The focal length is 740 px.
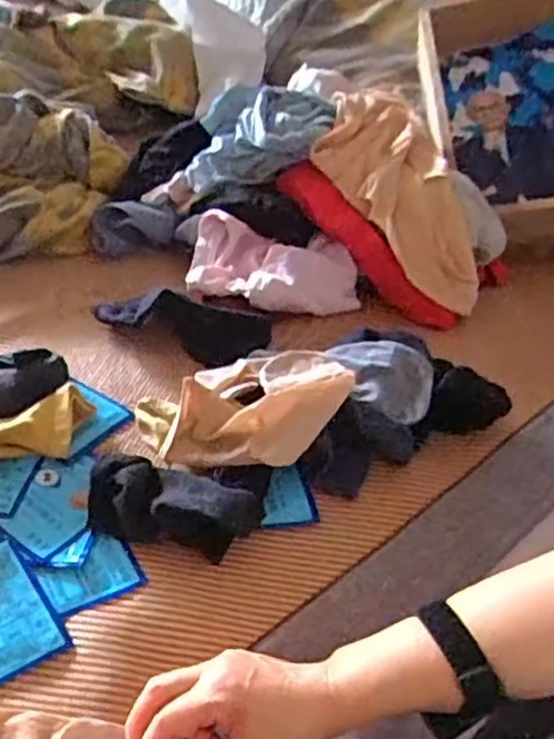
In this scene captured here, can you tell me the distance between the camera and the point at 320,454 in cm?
61.9

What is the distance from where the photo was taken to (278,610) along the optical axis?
531 mm

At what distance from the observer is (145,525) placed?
55.1cm

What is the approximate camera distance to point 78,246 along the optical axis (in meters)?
0.844

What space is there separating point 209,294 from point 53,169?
0.295 m

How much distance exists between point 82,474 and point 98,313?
211 millimetres

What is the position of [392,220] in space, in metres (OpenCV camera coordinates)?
(0.109, -0.137, 0.760)

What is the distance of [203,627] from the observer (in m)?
0.512

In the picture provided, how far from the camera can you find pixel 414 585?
56.7cm

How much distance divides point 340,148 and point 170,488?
42.7cm

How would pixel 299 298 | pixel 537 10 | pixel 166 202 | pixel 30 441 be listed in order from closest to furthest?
pixel 30 441 < pixel 299 298 < pixel 166 202 < pixel 537 10

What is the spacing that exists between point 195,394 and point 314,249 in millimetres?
265

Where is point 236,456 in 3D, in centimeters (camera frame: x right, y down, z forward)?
(-3.4, 7.3, 57.8)

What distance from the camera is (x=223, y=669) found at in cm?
44.3

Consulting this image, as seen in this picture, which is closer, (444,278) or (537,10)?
(444,278)

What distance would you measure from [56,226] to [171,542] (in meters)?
0.435

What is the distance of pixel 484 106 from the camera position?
1.056 meters

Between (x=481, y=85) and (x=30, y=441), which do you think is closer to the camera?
(x=30, y=441)

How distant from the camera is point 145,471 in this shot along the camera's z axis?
0.579 m

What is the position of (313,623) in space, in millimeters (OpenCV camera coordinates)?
(26, 191, 528)

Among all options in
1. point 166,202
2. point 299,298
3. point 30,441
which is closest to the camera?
point 30,441

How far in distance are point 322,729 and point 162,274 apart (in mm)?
548
